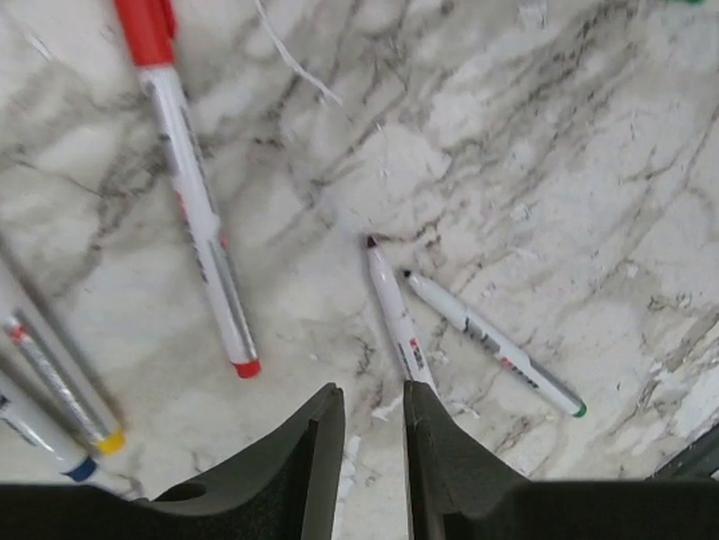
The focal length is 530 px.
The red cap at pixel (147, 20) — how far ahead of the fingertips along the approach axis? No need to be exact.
Roughly 0.06 m ahead of the tips.
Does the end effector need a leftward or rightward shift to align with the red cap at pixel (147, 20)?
From what I can see, left.
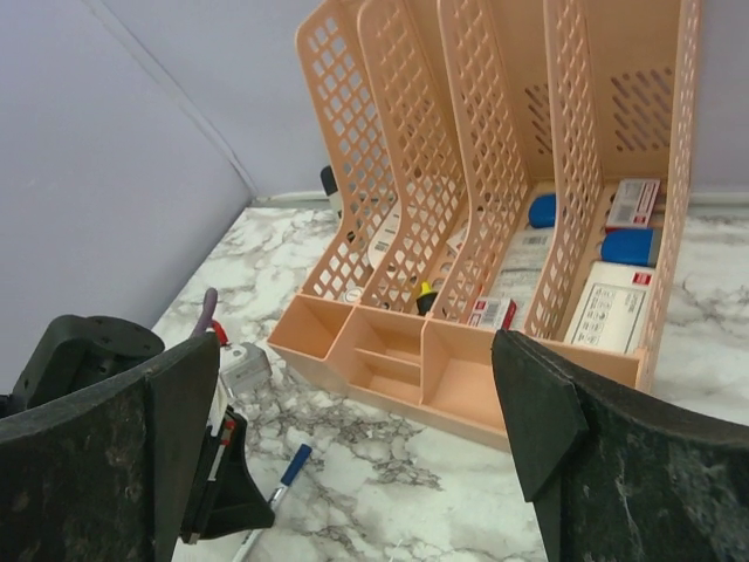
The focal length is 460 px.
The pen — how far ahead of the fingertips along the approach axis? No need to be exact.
Roughly 0.08 m ahead of the tips.
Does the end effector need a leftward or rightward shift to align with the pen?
From what I can see, left.
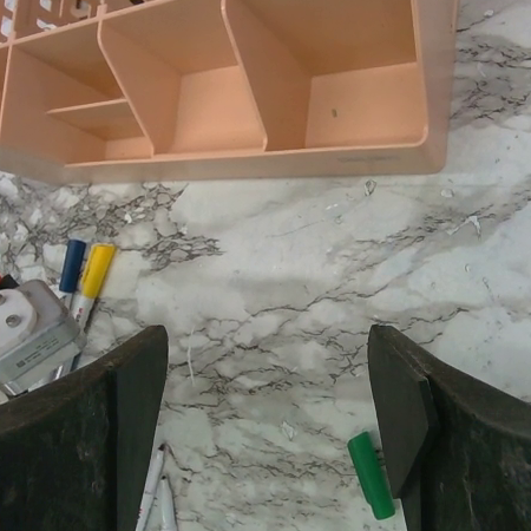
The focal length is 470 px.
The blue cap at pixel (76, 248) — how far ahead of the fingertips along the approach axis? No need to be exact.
Roughly 0.16 m ahead of the tips.
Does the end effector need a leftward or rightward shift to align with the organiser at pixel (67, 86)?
From what I can see, left.
